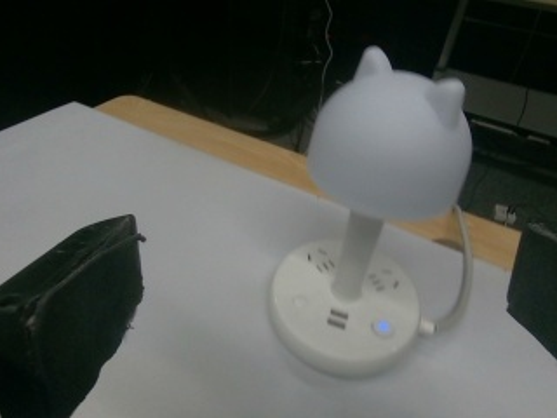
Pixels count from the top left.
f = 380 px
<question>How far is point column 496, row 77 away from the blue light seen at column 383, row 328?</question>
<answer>approx. 64.6 in</answer>
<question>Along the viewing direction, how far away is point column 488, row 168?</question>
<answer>approx. 69.1 in</answer>
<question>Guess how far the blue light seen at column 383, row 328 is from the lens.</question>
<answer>approx. 10.7 in</answer>
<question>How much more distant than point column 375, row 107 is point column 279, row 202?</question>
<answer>approx. 9.3 in</answer>
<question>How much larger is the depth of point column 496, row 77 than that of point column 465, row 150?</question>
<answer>approx. 53.4 in</answer>
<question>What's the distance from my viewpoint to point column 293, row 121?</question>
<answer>approx. 70.0 in</answer>
